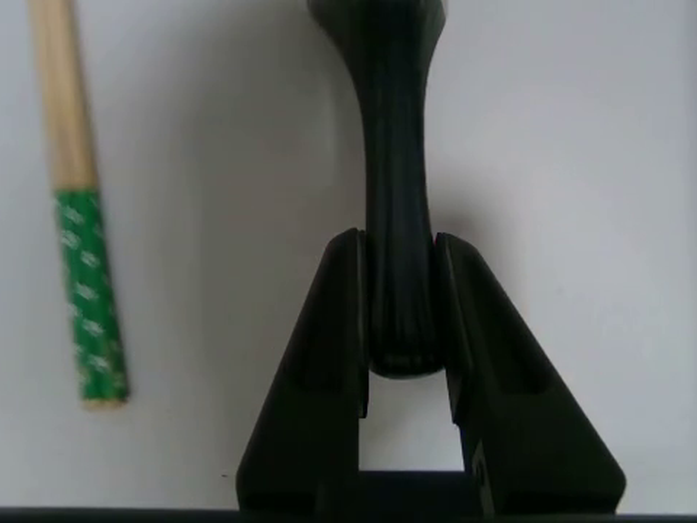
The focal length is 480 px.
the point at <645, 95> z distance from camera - 16 cm
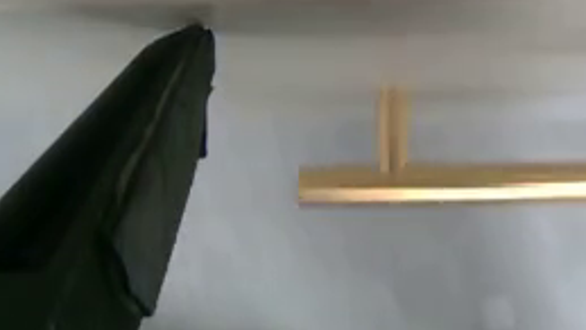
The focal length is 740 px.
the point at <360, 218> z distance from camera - 69 cm
